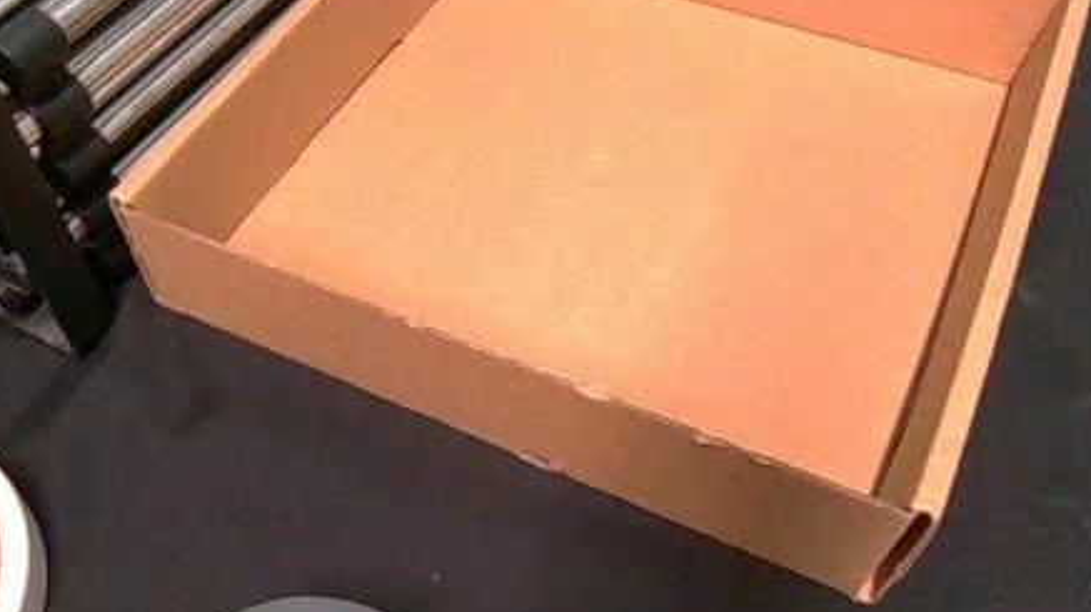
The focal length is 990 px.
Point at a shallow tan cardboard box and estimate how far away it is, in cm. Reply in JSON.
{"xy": [637, 171], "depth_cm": 29.3}
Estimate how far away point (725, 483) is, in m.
0.205
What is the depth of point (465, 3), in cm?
34.4
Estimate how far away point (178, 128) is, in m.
0.252
